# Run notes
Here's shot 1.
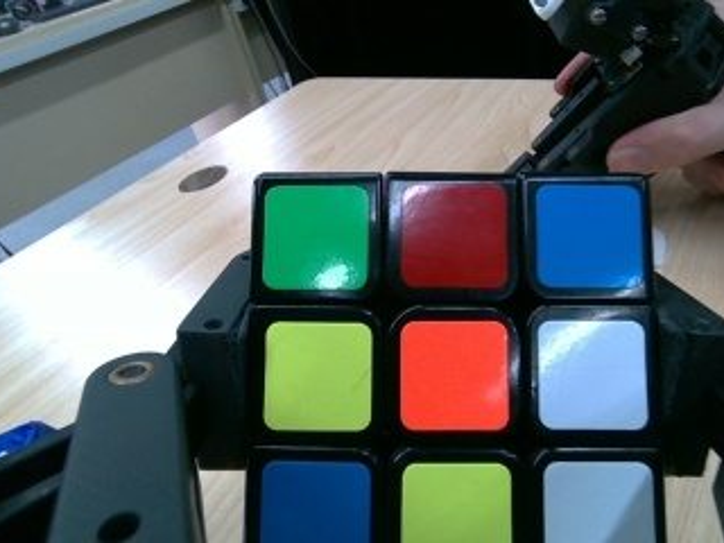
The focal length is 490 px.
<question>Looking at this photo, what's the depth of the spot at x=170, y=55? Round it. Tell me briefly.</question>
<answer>Roughly 5 ft from the viewpoint.</answer>
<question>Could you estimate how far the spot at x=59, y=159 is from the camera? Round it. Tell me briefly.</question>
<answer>Maybe 5 ft.</answer>
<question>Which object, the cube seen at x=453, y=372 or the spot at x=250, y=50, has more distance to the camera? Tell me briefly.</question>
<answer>It would be the spot at x=250, y=50.</answer>
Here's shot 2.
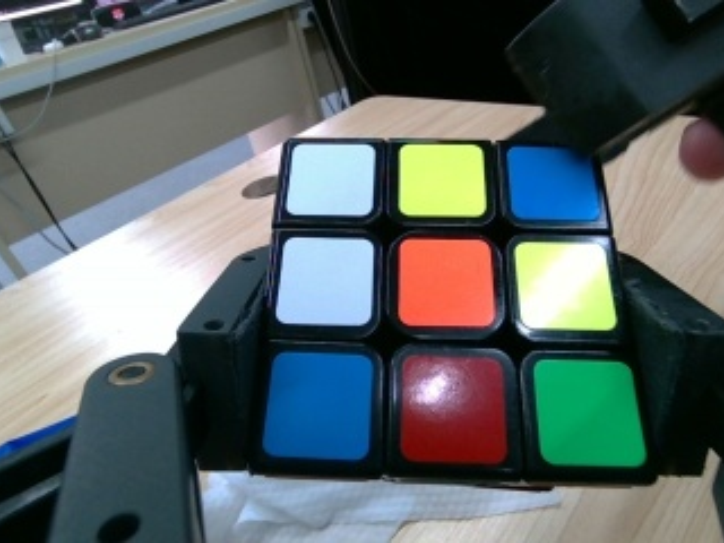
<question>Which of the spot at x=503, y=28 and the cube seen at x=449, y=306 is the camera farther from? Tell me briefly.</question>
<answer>The spot at x=503, y=28, it's more distant.</answer>
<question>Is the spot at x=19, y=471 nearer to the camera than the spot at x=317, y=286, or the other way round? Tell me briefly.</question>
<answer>It's the spot at x=19, y=471.</answer>
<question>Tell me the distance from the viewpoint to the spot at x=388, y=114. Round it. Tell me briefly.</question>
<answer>2 ft or so.</answer>
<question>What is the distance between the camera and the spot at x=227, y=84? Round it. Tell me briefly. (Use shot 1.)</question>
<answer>It's about 6 ft away.</answer>
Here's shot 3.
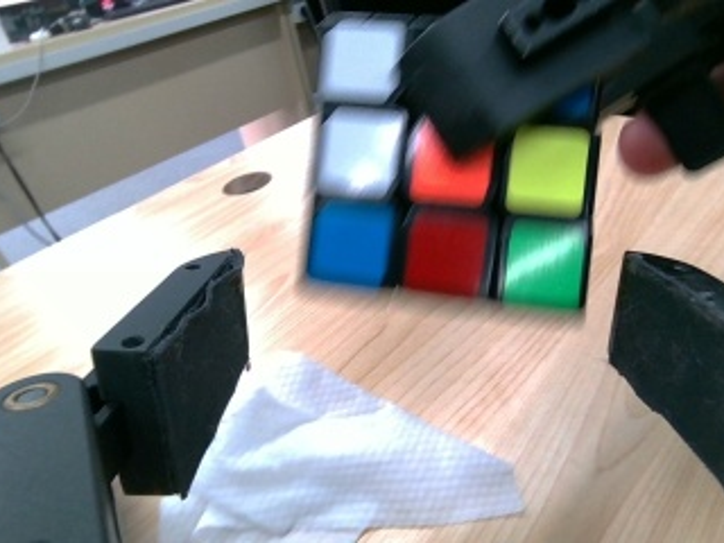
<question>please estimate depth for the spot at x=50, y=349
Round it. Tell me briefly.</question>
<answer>The camera is 1 ft from the spot at x=50, y=349.</answer>
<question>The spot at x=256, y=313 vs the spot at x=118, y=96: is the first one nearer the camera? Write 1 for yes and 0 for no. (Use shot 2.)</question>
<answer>1</answer>
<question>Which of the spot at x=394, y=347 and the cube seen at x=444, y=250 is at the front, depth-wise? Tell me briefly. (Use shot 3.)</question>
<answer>The cube seen at x=444, y=250 is closer.</answer>
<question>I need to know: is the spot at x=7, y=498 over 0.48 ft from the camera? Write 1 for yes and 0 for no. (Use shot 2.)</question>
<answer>0</answer>
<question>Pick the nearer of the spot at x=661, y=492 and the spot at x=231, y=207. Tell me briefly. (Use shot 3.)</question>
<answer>The spot at x=661, y=492 is nearer the lens.</answer>
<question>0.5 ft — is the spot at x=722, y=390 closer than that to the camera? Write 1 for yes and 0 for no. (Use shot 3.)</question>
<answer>1</answer>
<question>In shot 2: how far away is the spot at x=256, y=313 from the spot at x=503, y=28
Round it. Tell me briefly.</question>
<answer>That's roughly 4 ft.</answer>
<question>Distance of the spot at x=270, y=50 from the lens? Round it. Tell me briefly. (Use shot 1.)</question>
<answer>Depth: 6 ft.</answer>
